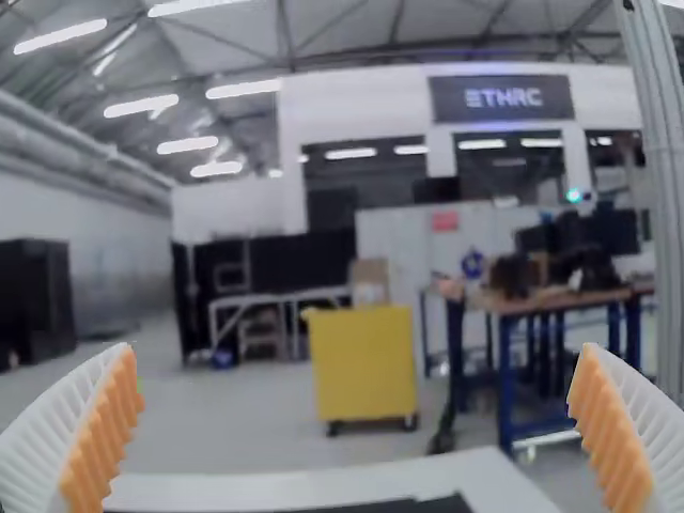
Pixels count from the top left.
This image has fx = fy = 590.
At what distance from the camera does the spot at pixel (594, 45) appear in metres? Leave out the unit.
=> 6.06
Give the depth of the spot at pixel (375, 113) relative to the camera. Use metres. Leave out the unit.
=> 6.19
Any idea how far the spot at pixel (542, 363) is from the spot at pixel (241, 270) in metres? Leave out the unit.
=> 3.82
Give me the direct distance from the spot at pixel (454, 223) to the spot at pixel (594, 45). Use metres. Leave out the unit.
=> 2.98
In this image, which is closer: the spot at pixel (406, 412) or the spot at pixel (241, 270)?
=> spot at pixel (406, 412)
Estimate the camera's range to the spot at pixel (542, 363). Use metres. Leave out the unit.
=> 3.88
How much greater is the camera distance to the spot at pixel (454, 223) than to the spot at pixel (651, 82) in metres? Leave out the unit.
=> 4.90
